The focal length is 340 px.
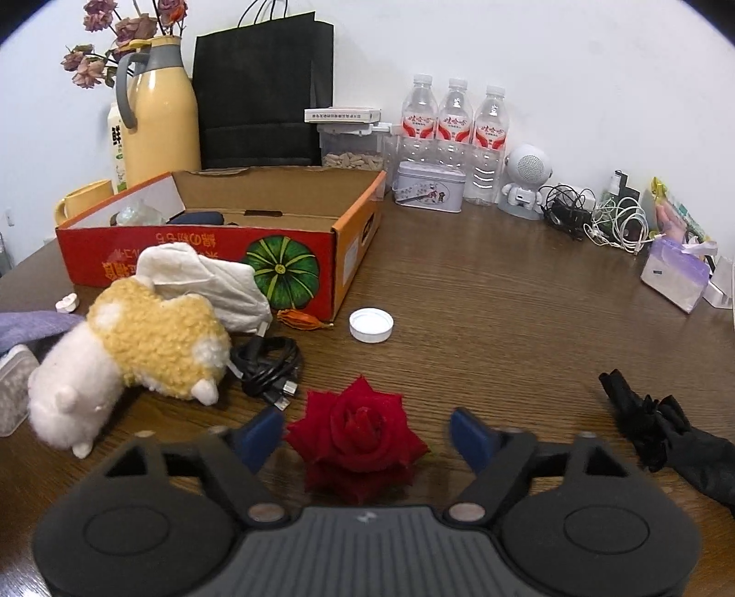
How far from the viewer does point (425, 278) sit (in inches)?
12.25

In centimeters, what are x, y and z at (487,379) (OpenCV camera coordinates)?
(7.6, 3.1, 20.9)

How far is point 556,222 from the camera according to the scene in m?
0.520

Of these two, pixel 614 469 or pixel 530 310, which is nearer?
pixel 614 469

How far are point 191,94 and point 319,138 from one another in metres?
0.235

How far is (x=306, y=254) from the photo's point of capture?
0.697ft

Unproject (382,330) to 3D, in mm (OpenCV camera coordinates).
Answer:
(9, 0, 228)

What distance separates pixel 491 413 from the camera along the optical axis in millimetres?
186

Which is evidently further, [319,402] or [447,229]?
[447,229]

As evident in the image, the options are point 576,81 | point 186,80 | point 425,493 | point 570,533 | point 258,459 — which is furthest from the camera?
point 576,81

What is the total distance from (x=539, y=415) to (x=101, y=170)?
1112 millimetres

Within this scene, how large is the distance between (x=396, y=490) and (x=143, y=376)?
0.470 ft

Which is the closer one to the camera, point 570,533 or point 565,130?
point 570,533

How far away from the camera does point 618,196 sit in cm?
47.5

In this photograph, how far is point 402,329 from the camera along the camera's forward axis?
247 mm

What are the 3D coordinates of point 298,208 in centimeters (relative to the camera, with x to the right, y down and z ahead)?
(-9.2, -16.2, 42.4)

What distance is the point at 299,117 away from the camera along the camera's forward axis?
0.461 meters

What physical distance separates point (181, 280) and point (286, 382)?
87 millimetres

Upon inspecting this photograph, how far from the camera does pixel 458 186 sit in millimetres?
474

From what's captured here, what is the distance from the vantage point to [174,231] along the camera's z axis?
21.6cm

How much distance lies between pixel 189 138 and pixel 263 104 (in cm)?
13.4

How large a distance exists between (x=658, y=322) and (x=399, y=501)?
0.366 m

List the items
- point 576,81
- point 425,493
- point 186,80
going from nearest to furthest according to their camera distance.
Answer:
point 425,493, point 186,80, point 576,81
